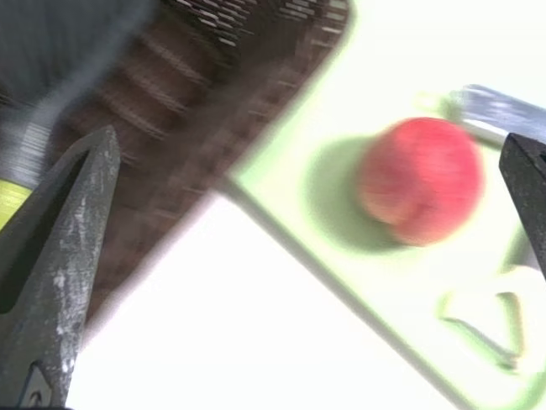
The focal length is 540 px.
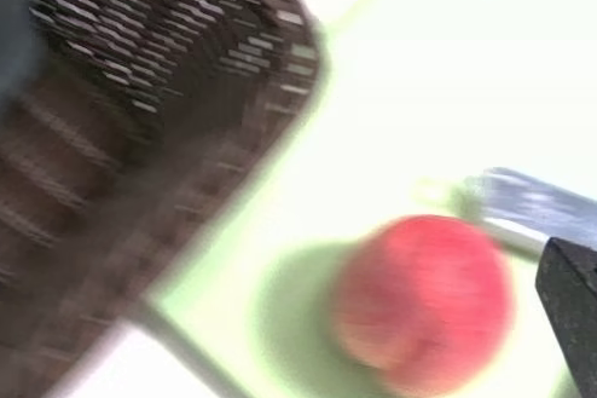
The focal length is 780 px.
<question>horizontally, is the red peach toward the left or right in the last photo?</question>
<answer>right</answer>
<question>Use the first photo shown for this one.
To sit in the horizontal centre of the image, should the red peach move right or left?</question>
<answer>left</answer>
